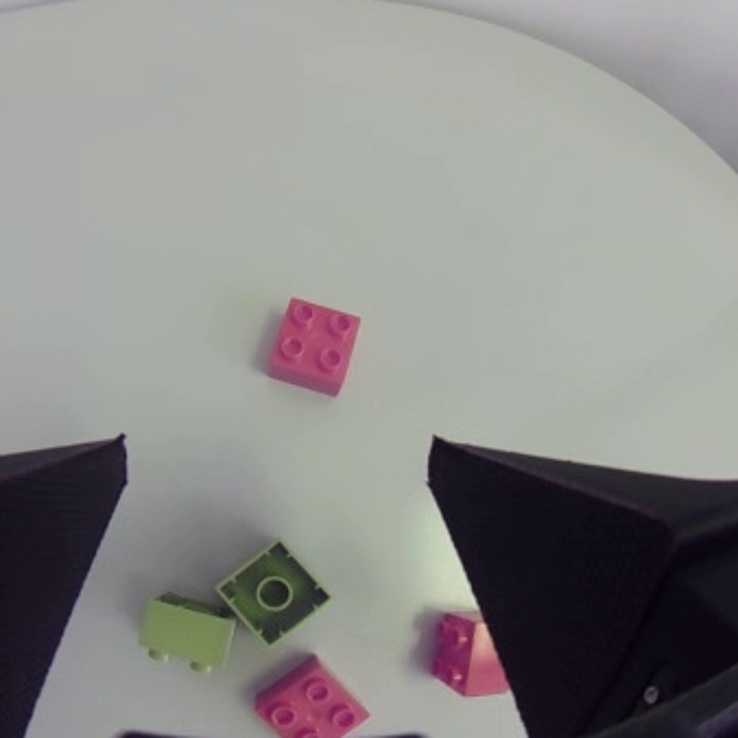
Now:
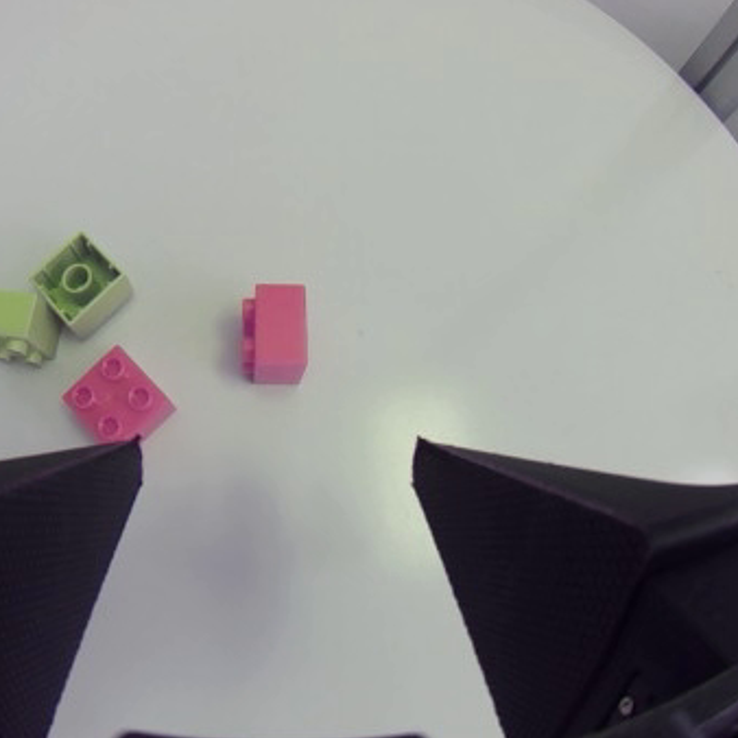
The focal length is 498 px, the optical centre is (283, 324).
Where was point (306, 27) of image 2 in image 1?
[500, 223]
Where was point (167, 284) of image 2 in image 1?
[361, 581]
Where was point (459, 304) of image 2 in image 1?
hidden
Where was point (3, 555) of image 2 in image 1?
on the gripper
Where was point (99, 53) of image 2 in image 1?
[258, 224]
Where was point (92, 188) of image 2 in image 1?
[269, 445]
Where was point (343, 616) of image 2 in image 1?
out of view
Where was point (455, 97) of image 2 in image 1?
[639, 333]
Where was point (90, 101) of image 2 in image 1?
[255, 305]
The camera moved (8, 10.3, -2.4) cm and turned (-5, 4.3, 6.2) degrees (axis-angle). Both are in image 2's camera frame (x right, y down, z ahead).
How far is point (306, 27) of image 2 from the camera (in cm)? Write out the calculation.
In image 1: (500, 223)
Lens distortion: too large to triangulate
Depth ≈ 28.5 cm
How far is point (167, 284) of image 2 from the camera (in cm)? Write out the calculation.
In image 1: (361, 581)
Lens distortion: too large to triangulate
Depth ≈ 21.7 cm
